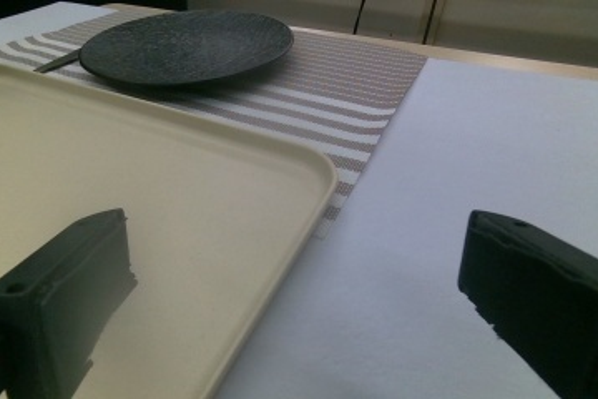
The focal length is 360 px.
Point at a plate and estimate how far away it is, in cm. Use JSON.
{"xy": [186, 47], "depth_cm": 37.8}
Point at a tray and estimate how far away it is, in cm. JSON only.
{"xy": [39, 152], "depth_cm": 24.8}
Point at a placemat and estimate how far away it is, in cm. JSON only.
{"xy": [321, 98], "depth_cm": 29.8}
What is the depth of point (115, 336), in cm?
14.7
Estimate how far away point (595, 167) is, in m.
0.227
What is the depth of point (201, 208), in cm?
20.1
